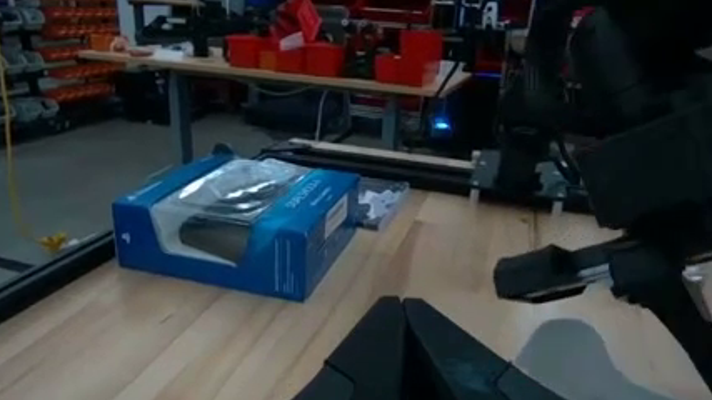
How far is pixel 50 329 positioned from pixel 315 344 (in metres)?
0.195

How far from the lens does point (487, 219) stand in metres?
0.657

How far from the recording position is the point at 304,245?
433 millimetres

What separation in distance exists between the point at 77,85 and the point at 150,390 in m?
4.327

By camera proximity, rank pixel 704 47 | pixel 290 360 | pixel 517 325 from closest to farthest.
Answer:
pixel 704 47
pixel 290 360
pixel 517 325

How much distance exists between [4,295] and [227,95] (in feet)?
13.175

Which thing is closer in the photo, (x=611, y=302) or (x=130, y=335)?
(x=130, y=335)

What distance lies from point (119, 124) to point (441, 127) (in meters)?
2.915

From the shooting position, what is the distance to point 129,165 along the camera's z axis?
339.1cm

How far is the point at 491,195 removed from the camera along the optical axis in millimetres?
734

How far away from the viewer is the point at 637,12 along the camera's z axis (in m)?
0.227

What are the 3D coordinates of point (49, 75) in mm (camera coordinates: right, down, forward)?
(-2183, -880, 3890)

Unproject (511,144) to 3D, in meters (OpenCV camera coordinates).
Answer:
(0.202, -0.072, 0.710)

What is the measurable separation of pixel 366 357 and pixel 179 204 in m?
0.419

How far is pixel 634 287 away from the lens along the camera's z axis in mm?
234

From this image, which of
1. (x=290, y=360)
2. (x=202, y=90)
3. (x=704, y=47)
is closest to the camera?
(x=704, y=47)

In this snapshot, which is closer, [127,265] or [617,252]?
[617,252]

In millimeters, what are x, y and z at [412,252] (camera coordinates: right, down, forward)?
(58, 55, 554)

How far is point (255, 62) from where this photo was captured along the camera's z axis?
2.229m

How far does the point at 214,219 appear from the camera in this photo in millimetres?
447

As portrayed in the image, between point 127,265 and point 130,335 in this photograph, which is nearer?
point 130,335

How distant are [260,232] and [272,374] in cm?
12.2

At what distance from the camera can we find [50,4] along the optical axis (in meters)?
3.850
